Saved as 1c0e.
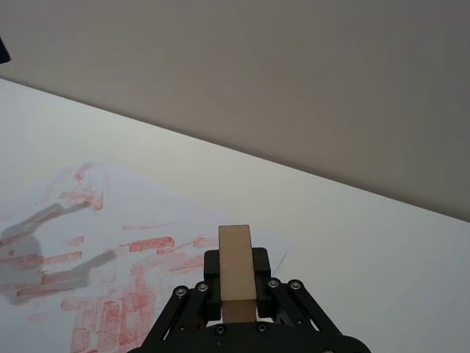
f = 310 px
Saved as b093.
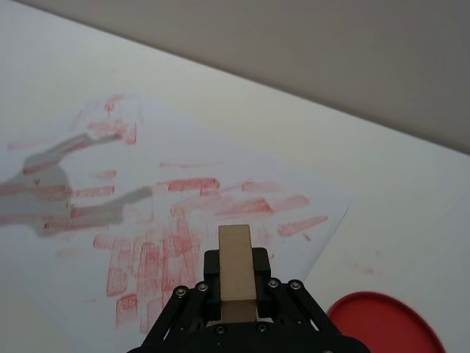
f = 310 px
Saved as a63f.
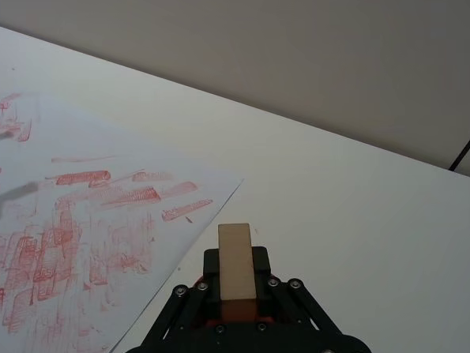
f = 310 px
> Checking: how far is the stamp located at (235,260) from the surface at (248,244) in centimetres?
1.1 centimetres
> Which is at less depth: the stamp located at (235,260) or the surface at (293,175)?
The stamp located at (235,260)
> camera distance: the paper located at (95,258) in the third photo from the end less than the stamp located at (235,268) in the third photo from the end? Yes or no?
No
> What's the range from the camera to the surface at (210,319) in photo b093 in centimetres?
14.1 centimetres
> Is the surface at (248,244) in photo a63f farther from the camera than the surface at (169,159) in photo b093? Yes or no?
No
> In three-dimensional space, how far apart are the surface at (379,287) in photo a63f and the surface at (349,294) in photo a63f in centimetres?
2.3 centimetres
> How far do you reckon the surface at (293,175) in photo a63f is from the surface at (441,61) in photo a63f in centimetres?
17.6 centimetres
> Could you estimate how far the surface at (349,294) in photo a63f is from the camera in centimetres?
20.1 centimetres
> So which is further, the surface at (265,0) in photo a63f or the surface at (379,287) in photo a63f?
The surface at (265,0) in photo a63f
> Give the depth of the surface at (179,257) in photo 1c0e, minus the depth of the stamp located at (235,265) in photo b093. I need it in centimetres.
12.5 centimetres
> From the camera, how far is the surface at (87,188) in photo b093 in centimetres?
24.4 centimetres
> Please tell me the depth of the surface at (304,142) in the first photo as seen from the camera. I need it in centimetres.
39.6 centimetres
